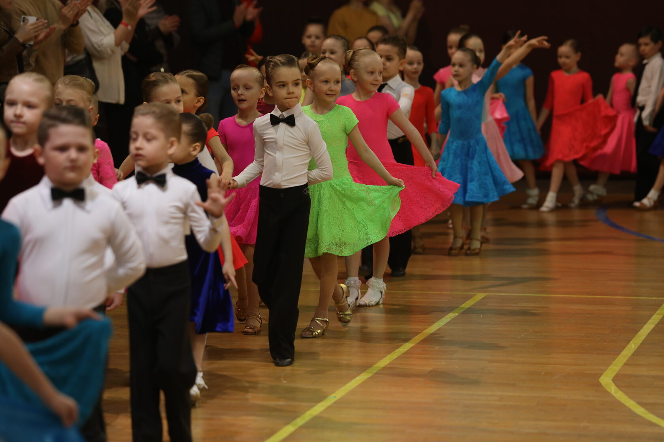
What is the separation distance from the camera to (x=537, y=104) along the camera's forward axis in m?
24.4

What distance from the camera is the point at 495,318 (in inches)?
396

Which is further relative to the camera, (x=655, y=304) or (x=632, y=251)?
(x=632, y=251)

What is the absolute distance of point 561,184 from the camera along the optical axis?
23719mm

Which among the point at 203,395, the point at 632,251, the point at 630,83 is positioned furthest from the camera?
the point at 630,83

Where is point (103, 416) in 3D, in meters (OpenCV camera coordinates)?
(-0.77, 0.66, 5.98)

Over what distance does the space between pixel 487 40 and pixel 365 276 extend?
1234 centimetres

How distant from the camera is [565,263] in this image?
44.3 ft

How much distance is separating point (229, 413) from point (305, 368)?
120cm

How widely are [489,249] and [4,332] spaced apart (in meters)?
11.0

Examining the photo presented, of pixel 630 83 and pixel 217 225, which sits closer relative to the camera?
pixel 217 225

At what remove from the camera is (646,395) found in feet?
23.7

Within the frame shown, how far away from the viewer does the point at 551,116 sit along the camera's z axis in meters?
24.6

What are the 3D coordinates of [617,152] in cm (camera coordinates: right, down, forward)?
(328, -78, 2027)

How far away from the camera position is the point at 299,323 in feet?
32.6

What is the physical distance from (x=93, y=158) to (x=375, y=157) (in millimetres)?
3861

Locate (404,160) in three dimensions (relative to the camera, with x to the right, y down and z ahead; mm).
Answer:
(517, -430, 12609)

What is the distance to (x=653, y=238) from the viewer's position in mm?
15508

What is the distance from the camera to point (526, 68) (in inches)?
771

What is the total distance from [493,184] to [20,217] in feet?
30.8

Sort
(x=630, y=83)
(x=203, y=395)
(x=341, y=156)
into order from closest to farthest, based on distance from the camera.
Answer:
(x=203, y=395)
(x=341, y=156)
(x=630, y=83)

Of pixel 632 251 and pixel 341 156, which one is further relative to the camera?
pixel 632 251

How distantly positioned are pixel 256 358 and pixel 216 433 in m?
2.03
